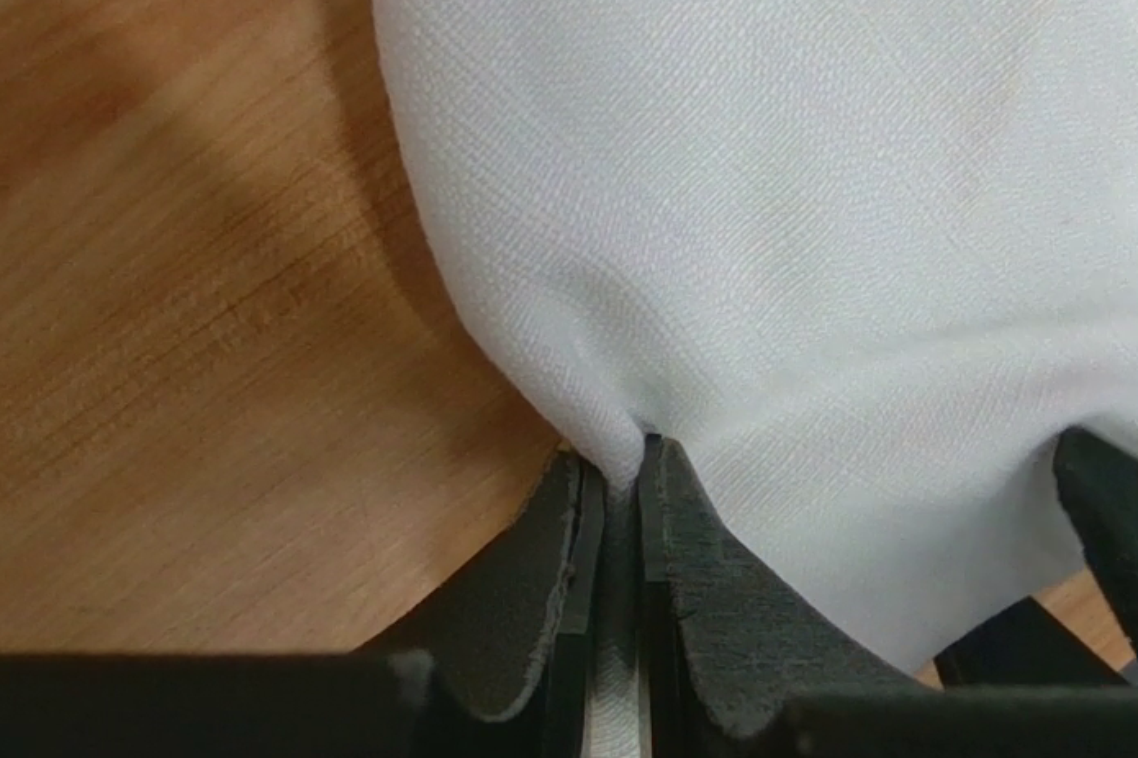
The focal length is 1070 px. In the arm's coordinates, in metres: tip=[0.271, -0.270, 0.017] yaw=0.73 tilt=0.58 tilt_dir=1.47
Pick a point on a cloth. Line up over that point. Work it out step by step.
Cloth: at (894, 97)
Where the gripper would land: (601, 437)
Gap right in the picture: about 0.041 m
Gap up in the picture: about 0.046 m
Picture right, in the arm's axes = (cos(yaw), sin(yaw)) = (cos(0.73), sin(0.73)) = (0.745, 0.667)
Picture up, in the arm's axes = (-sin(yaw), cos(yaw)) = (-0.667, 0.745)
Move = gap right * picture right + gap up * picture up = 0.041 * (0.745, 0.667) + 0.046 * (-0.667, 0.745) = (0.000, 0.062) m
Target = tip + move = (0.271, -0.270) + (0.000, 0.062) = (0.271, -0.208) m
Length of the move = sqrt(0.000^2 + 0.062^2) = 0.062 m
Already lined up (within 0.02 m)? 0.062 >= 0.02, so no
